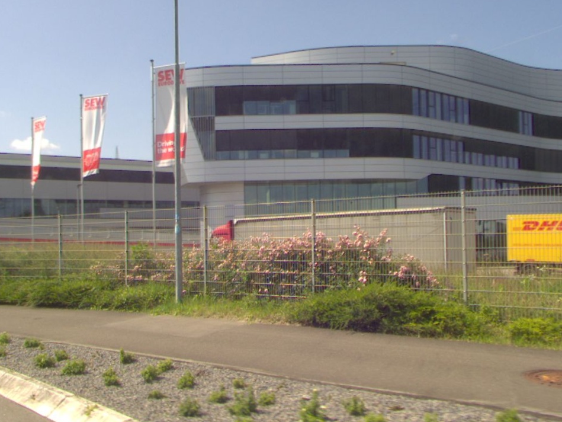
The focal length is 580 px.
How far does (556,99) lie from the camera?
77.8 meters

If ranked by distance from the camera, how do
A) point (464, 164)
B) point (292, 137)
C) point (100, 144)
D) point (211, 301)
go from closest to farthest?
point (211, 301), point (100, 144), point (292, 137), point (464, 164)

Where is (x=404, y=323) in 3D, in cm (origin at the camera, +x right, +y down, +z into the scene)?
(177, 157, 855)

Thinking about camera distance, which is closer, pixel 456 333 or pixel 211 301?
pixel 456 333

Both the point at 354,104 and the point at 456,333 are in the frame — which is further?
the point at 354,104

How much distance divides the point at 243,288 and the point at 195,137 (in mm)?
45734

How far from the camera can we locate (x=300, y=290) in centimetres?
1029

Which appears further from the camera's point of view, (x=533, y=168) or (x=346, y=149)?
(x=533, y=168)

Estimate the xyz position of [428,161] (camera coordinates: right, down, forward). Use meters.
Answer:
(14.35, -4.66, 58.61)

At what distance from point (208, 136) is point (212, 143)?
2.53ft

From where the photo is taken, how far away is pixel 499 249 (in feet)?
28.1

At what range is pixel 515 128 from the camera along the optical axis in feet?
230

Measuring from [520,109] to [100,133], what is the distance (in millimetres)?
55880

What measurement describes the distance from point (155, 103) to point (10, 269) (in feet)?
38.2

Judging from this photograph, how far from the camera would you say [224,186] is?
2254 inches

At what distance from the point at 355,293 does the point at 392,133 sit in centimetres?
4924

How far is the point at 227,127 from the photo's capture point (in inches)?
2164

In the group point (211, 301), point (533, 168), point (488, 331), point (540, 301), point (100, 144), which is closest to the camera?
point (488, 331)

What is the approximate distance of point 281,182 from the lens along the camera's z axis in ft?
190

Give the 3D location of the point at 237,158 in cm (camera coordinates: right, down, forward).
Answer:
(-419, -480, 5521)

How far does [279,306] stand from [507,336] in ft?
12.6

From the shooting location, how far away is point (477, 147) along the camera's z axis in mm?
64636

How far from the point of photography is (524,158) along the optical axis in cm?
7082
